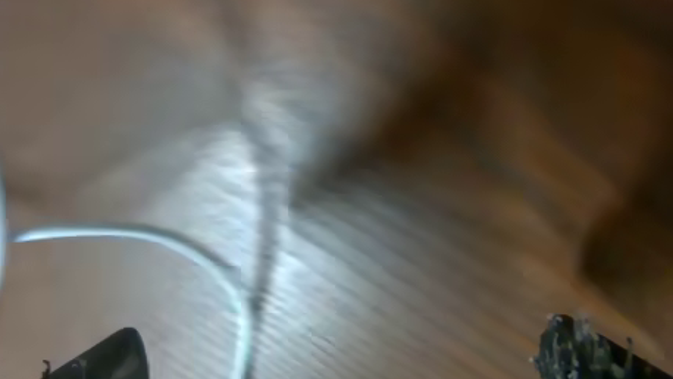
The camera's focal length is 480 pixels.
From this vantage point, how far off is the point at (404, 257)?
4.6 inches.
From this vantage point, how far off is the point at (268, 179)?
4.7 inches.
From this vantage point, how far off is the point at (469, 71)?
3.9 inches.
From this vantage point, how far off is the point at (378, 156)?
4.3 inches.
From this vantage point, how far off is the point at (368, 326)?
5.0 inches.
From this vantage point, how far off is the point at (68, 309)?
6.2 inches.
